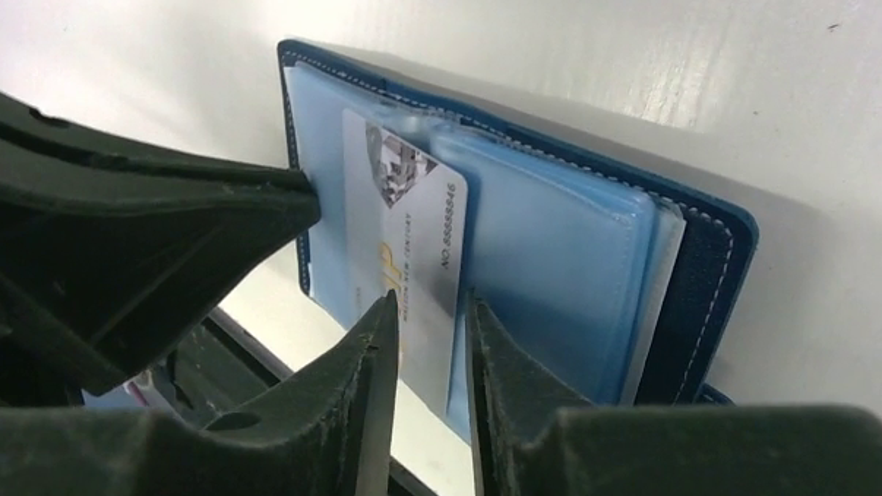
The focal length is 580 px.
Input: Is a right pan the correct fix for the card holder @ x=718, y=242 being off-centre?
Output: yes
Input: If something struck the card holder @ x=718, y=242 on its right as seen in the photo, would the card holder @ x=718, y=242 move toward the middle or the edge of the frame?
Output: the middle
